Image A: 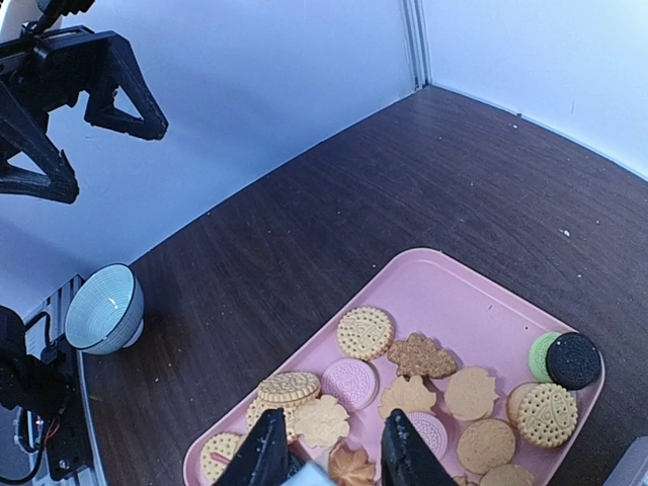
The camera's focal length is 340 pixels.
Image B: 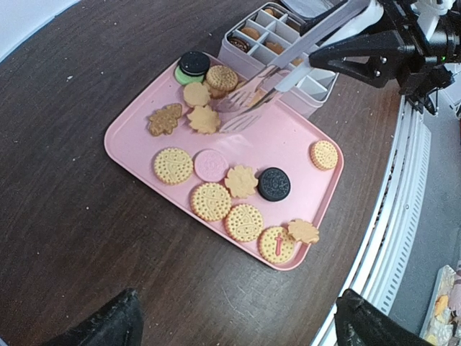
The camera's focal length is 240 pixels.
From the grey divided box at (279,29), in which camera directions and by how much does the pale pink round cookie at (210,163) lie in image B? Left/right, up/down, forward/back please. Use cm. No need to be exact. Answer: left 11 / down 26 / back 7
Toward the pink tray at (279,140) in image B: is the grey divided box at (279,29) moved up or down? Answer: down
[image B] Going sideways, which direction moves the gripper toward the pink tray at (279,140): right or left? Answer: right
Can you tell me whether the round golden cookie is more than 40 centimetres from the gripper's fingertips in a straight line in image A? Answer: No.
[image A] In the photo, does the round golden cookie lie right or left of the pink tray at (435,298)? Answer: right
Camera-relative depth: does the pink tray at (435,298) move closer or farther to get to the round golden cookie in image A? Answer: closer
